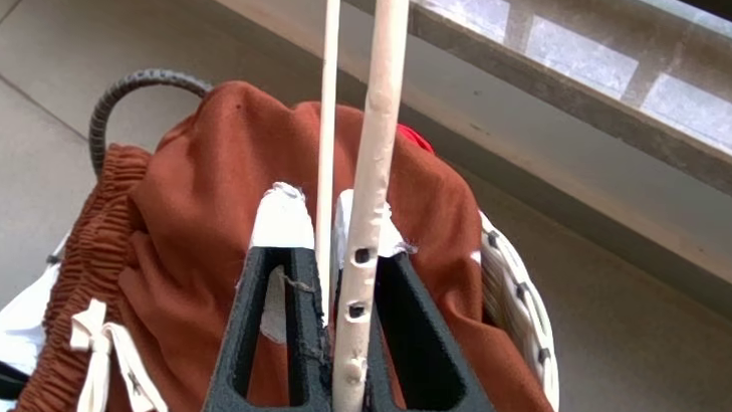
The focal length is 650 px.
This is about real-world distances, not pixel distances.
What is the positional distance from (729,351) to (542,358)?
43.3 centimetres

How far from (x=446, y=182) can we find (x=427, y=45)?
0.281 metres

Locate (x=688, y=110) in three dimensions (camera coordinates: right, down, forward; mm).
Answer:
(229, -69, 509)

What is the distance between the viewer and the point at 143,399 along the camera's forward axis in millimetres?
345

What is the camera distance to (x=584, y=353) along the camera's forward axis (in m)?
0.723

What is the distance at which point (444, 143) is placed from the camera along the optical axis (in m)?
0.778

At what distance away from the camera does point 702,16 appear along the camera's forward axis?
0.535 m

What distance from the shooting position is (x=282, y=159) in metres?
0.359

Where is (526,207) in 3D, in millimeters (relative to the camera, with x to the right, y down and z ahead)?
(180, 2, 778)

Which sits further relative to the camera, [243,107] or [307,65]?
[307,65]

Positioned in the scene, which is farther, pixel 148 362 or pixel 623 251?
pixel 623 251

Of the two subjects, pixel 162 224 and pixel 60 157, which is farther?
pixel 60 157

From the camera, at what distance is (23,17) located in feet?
3.181

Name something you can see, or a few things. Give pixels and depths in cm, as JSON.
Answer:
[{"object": "small laundry basket", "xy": [519, 299], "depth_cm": 38.9}]

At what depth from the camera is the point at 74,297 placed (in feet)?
1.249

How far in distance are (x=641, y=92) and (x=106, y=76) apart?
2.315ft

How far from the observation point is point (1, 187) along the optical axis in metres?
0.864

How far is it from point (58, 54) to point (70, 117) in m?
0.116
